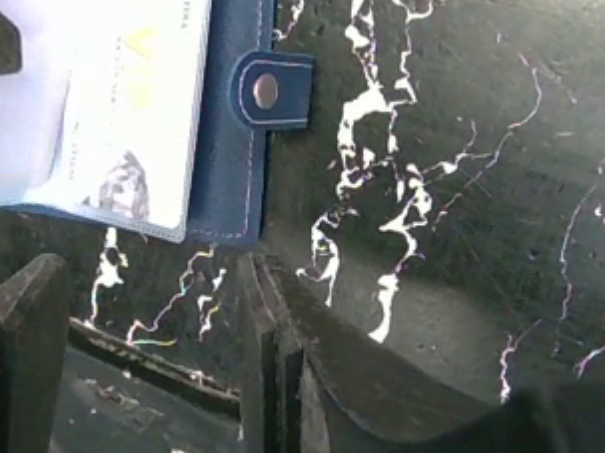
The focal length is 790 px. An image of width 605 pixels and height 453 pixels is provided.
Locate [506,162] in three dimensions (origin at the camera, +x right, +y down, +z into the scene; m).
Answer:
(0.058, -0.019, 0.238)

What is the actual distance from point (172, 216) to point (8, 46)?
72 millimetres

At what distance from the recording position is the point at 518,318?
0.808 ft

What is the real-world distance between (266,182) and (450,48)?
0.071m

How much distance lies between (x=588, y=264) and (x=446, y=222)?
4.1 centimetres

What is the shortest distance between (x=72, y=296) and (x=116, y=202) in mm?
54

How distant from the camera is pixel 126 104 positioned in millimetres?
248

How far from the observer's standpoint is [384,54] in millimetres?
241

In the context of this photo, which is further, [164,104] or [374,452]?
[164,104]

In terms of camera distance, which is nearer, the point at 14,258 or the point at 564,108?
the point at 564,108

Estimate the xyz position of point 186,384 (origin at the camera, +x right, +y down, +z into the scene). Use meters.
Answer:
(-0.042, 0.057, 0.284)

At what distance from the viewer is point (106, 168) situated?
255mm

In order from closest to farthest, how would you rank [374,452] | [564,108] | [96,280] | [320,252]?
[374,452]
[564,108]
[320,252]
[96,280]

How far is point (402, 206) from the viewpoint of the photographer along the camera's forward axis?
24.9cm

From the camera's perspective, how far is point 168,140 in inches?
9.53

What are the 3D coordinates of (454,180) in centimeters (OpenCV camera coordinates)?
(4.5, -1.4, 24.3)

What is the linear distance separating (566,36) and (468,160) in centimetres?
4.3

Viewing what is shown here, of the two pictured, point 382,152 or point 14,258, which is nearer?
point 382,152

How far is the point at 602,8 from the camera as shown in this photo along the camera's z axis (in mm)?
223

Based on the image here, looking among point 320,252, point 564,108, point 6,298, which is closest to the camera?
point 6,298

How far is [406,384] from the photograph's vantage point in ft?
0.283

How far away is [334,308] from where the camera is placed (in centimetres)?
26.1

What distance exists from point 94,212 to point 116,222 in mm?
11
